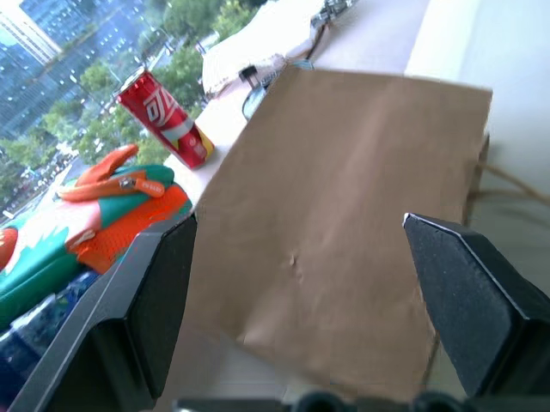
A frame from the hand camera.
**Question:** From the camera, how far is point x=378, y=161?
(A) 21.2 centimetres
(B) 11.7 centimetres
**Answer:** A

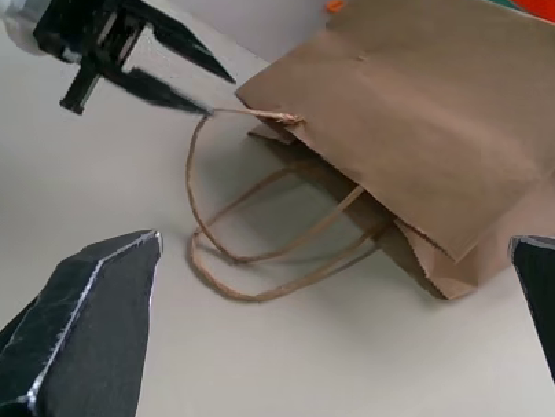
**Question:** From the camera, how far is point x=389, y=302?
(A) 6.9 centimetres
(B) 29.2 centimetres
(C) 14.2 centimetres
(D) 3.4 centimetres
**Answer:** B

